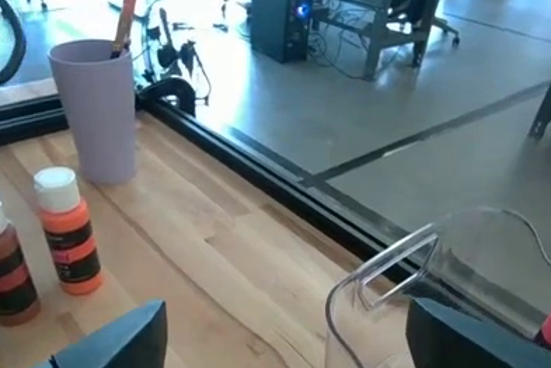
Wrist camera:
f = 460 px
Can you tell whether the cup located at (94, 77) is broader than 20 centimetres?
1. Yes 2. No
2.
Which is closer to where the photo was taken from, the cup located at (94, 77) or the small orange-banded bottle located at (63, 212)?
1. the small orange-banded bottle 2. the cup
1.
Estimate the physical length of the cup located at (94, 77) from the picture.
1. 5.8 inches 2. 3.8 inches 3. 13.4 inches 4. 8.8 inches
1.
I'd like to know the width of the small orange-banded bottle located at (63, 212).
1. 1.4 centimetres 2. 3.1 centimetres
2.
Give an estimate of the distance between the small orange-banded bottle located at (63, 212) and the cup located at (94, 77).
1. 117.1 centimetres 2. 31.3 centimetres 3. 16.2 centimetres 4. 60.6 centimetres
3.
